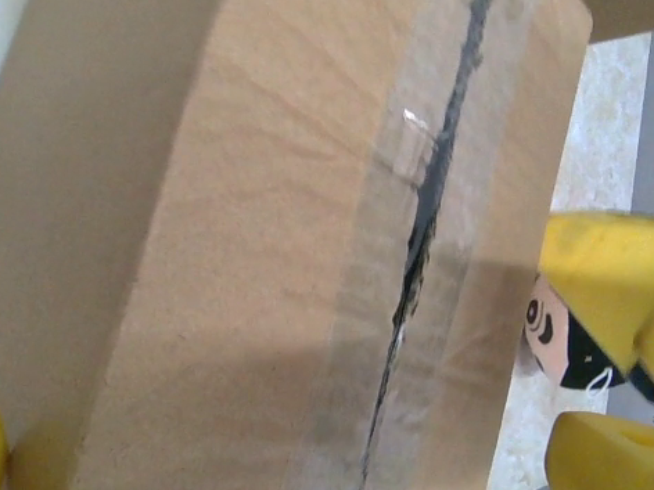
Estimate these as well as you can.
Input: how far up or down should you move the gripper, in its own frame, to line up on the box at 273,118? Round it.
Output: 5 centimeters up.
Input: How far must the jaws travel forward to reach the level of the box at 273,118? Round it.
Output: Around 3 centimeters.
